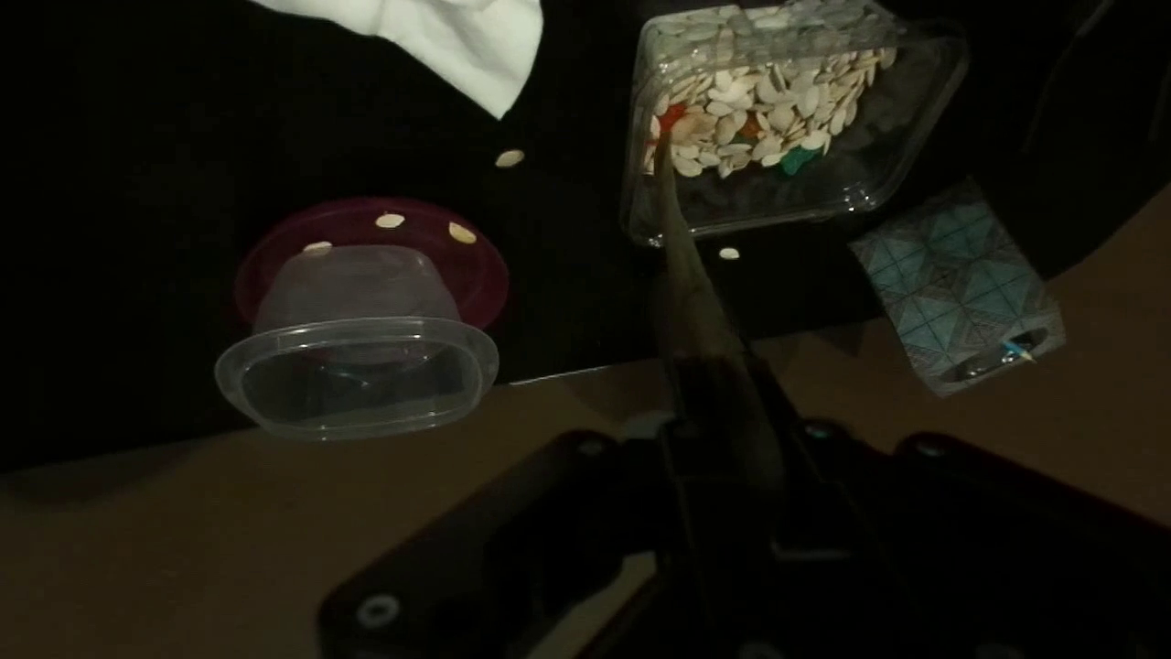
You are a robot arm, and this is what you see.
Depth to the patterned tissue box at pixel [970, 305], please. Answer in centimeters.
51.1
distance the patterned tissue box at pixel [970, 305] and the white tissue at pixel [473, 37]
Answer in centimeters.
41.3
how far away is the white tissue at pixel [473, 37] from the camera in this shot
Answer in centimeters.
31.2
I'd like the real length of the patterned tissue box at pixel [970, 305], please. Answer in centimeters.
15.2
